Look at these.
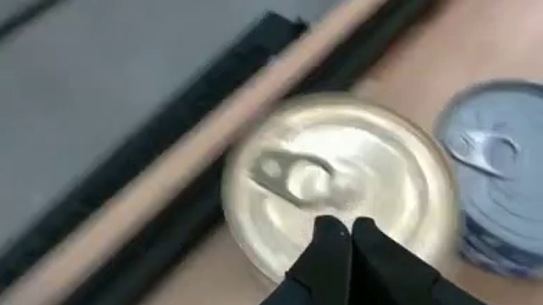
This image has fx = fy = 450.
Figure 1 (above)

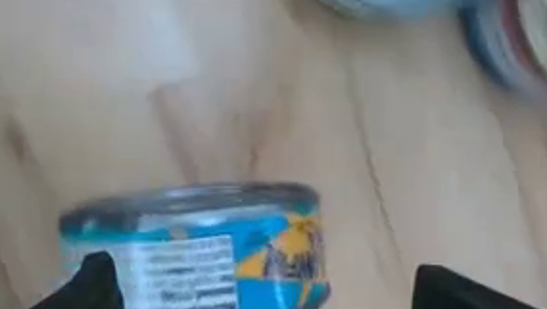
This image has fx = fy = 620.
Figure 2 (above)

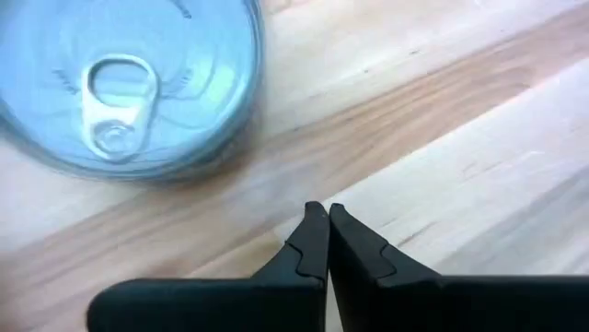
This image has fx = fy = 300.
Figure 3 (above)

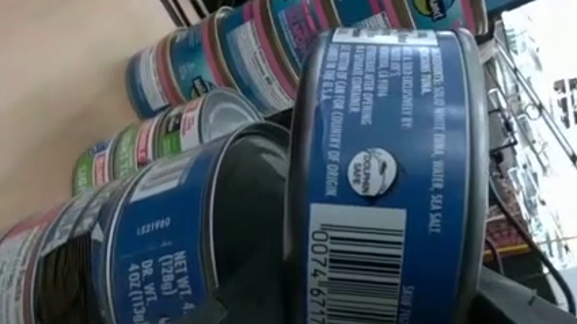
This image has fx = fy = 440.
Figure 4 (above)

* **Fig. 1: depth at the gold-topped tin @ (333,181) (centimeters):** 17
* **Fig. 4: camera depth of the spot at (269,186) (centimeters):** 12
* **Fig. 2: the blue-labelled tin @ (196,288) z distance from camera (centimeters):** 15
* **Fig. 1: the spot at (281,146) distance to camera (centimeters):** 18
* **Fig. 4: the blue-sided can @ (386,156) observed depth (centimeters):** 8
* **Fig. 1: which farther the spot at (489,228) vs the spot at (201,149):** spot at (201,149)
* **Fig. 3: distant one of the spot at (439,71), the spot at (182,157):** spot at (439,71)
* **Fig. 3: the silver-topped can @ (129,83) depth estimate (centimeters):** 10
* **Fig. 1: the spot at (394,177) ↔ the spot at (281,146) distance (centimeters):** 5
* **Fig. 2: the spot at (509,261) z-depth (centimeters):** 28
